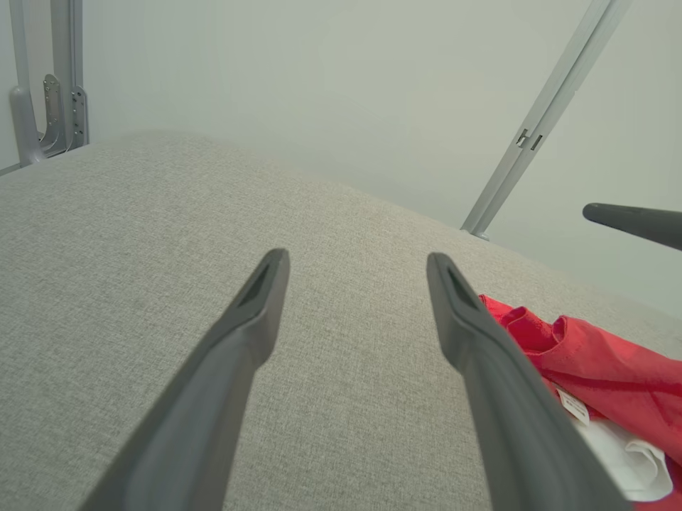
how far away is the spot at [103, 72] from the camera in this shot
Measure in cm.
Approx. 72.9 cm.
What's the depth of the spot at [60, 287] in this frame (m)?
Approx. 0.221 m.
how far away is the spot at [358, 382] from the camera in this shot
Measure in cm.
Approx. 23.3 cm.
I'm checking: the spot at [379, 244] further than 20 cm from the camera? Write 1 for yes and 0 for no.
1
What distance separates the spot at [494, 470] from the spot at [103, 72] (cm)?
Approx. 96.7 cm.
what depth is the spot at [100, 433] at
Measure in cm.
Approx. 17.2 cm.
